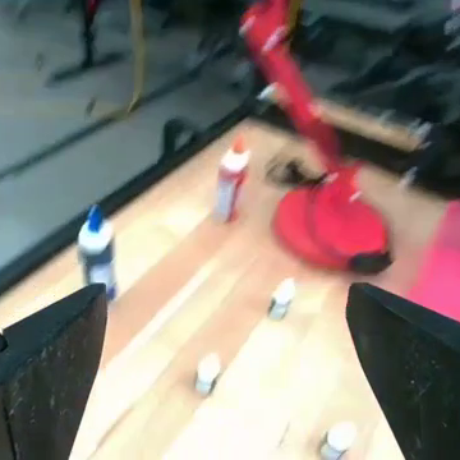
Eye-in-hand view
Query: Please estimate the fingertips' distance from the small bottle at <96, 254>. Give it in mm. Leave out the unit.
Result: 305
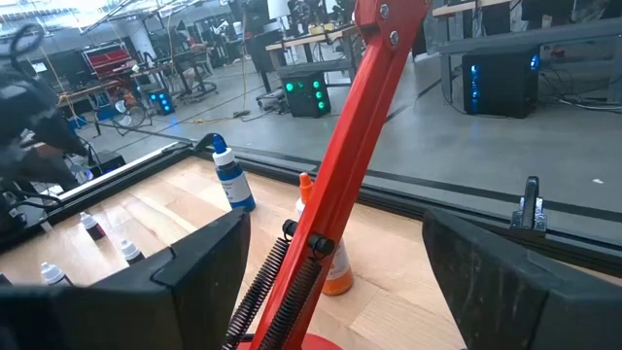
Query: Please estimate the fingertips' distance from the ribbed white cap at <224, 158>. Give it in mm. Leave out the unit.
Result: 340
